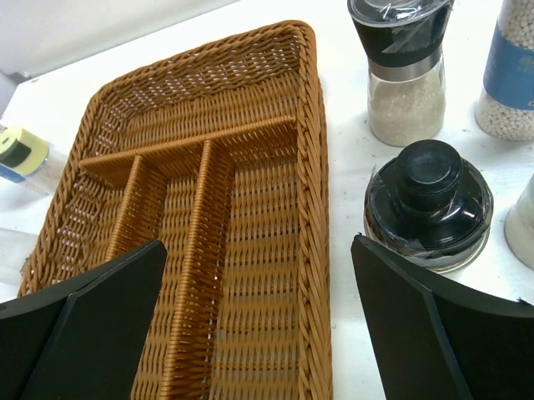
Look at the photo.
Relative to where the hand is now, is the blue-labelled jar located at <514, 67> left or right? right
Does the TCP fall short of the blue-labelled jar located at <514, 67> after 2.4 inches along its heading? yes
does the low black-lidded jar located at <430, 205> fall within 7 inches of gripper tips yes
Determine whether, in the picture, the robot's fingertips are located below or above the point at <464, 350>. above
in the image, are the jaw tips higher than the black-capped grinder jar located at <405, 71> no
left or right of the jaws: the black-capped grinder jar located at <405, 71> right
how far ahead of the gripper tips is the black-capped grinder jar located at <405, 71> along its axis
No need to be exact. 5 inches
